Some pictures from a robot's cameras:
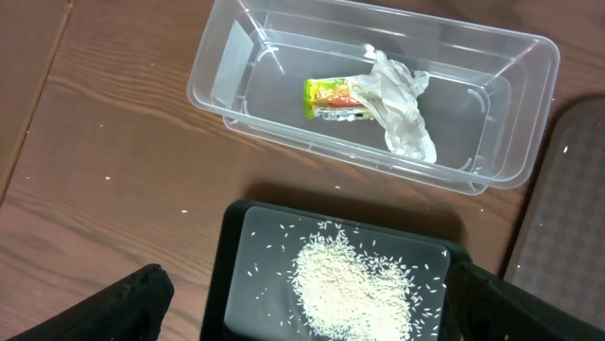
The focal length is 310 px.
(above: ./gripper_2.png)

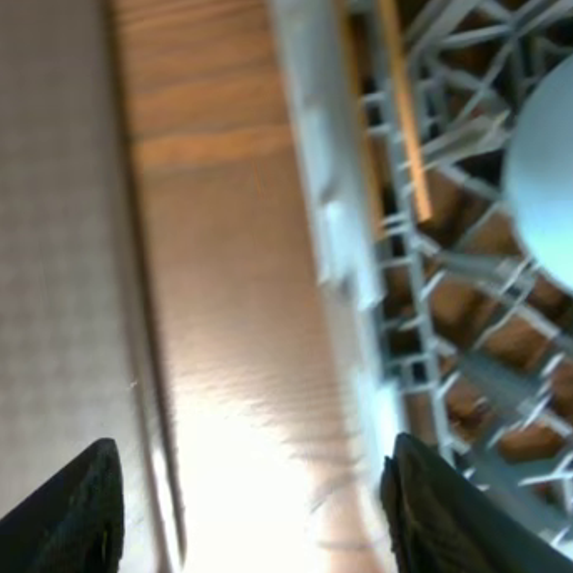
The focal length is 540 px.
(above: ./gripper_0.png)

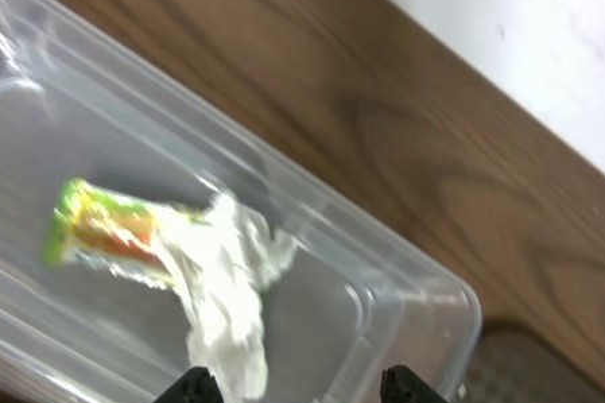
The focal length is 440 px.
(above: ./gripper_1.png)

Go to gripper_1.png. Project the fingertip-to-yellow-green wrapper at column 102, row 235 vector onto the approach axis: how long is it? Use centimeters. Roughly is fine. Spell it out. sixteen centimetres
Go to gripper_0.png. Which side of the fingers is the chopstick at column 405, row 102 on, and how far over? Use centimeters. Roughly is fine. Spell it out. right by eight centimetres
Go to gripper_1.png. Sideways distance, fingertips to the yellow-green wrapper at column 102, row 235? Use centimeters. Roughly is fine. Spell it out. left by eleven centimetres
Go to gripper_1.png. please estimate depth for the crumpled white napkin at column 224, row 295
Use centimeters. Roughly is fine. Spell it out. twenty-four centimetres
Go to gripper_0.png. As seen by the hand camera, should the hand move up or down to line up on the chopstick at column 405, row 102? up
